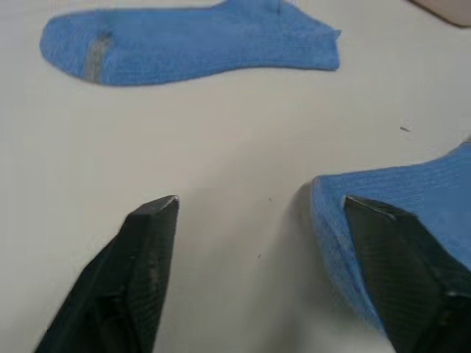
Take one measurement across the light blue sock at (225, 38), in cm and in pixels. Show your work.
Actual size ≈ 23.0 cm
Endpoints: (42, 52), (339, 30)
Size in pixels = √((339 − 42)² + (52 − 30)²) = 298 px
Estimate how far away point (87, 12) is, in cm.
19.1
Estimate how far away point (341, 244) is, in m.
0.116
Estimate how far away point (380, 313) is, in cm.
7.8
